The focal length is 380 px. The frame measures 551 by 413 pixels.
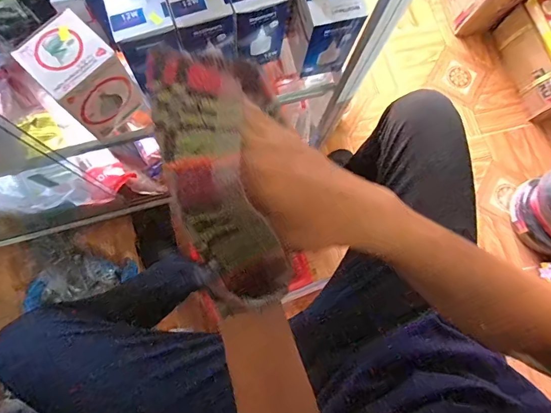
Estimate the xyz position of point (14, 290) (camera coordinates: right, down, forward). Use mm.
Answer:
(-695, 221, 985)

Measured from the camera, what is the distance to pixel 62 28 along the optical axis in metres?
0.500

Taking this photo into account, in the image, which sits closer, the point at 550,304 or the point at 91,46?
the point at 550,304

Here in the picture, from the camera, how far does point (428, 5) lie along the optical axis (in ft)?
4.097

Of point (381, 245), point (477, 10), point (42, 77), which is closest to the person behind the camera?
point (381, 245)

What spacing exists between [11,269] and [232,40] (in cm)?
86.5

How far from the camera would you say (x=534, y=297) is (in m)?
0.338

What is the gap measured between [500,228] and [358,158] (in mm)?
689

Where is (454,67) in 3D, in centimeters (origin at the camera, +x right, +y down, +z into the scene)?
(56.5, -44.9, 122.5)

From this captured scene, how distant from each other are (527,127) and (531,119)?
0.112ft

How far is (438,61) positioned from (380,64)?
0.682ft

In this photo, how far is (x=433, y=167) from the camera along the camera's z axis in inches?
23.71

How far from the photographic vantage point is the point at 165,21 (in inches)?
20.10

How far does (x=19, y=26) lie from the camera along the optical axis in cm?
59.0

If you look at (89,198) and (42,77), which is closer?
(42,77)

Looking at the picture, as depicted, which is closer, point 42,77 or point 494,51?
point 42,77

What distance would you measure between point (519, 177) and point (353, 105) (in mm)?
530

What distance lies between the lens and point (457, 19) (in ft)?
3.909

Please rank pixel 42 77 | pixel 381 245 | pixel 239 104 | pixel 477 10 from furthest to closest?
pixel 477 10 > pixel 42 77 > pixel 381 245 > pixel 239 104

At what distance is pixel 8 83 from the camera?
1.866 ft

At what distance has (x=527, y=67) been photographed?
3.714ft

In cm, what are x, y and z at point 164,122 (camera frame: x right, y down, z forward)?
(-7.3, -5.5, 23.9)

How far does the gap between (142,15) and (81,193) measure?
52.2 cm
